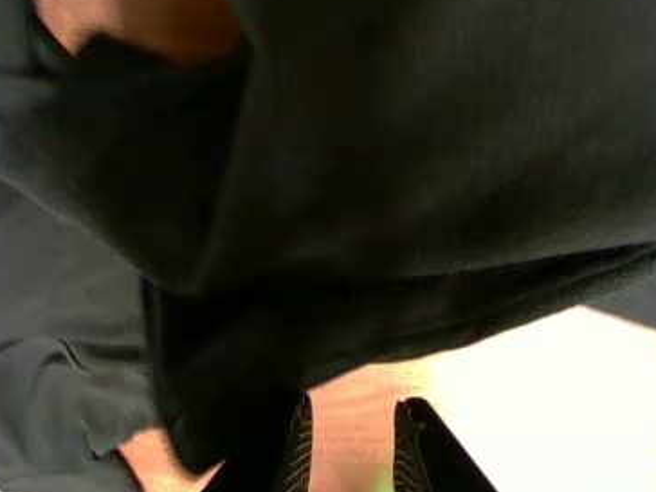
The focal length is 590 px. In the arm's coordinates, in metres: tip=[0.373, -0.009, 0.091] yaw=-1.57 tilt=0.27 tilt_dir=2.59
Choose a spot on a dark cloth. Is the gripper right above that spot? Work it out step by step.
Dark cloth: pixel (574, 78)
Where the gripper would land: (400, 139)
Gap right in the image ≈ 0.042 m
Gap up in the image ≈ 0.020 m
Image right, in the arm's axes = (cos(yaw), sin(yaw)) = (cos(-1.57), sin(-1.57)) = (0.001, -1.000)
Image up, in the arm's axes = (-sin(yaw), cos(yaw)) = (1.000, 0.001)
Move = gap right × image right + gap up × image up = 0.042 × (0.001, -1.000) + 0.020 × (1.000, 0.001) = (0.020, -0.042) m
Goal = tip + move = (0.373, -0.009) + (0.020, -0.042) = (0.393, -0.051) m
Length of the move = √(0.020² + (-0.042)²) = 0.047 m
Lined up (within 0.02 m)? 0.047 ≥ 0.02, so no
